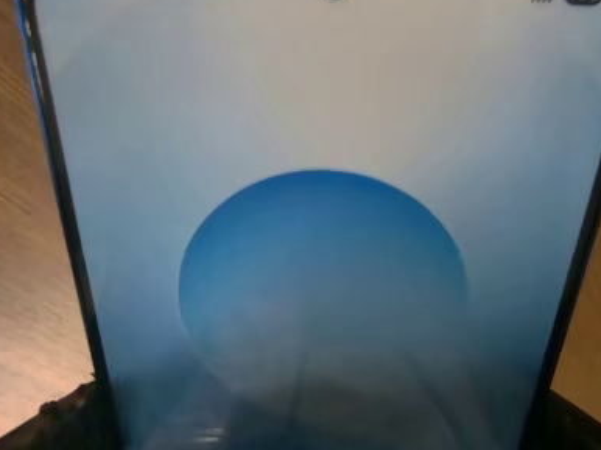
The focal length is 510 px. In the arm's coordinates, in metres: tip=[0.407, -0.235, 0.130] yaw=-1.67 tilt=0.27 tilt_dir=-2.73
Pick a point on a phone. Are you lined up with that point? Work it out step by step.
Phone: at (335, 119)
Spot straight below the gripper: (326, 413)
Error right in the image ≈ 0.002 m
Error up in the image ≈ 0.057 m
Image right, in the arm's axes = (cos(yaw), sin(yaw)) = (cos(-1.67), sin(-1.67)) = (-0.099, -0.995)
Image up, in the arm's axes = (-sin(yaw), cos(yaw)) = (0.995, -0.099)
Move = error right × image right + error up × image up = 0.002 × (-0.099, -0.995) + 0.057 × (0.995, -0.099) = (0.057, -0.008) m
Goal = tip + move = (0.407, -0.235) + (0.057, -0.008) = (0.464, -0.243) m
Distance to move = √(0.057² + (-0.008)²) = 0.058 m
Lined up (within 0.02 m)? 0.058 ≥ 0.02, so no
